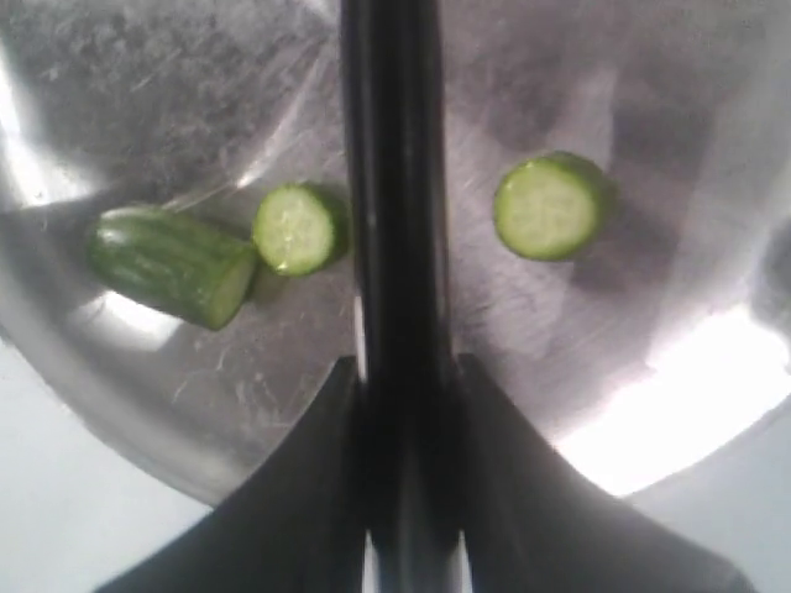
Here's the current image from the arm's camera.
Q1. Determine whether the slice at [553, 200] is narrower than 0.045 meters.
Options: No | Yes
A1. Yes

